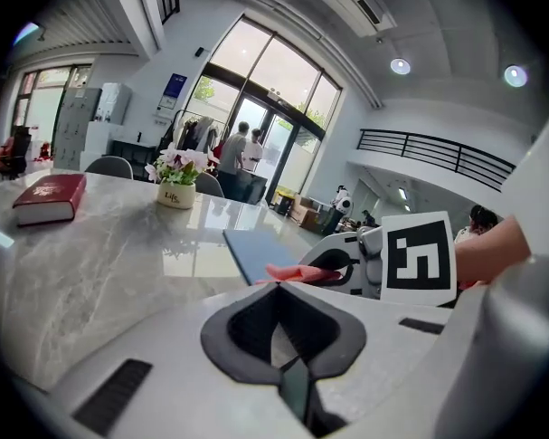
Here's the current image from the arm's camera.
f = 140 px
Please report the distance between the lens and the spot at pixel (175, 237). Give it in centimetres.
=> 26.9 cm
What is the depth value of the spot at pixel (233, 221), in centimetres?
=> 46.8 cm
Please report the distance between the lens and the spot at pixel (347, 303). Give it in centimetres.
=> 6.8 cm
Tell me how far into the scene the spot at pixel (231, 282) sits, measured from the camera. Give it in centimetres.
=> 22.8 cm
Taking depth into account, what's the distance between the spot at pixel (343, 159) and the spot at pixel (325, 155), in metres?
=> 0.811 m
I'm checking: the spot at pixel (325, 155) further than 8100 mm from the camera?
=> No
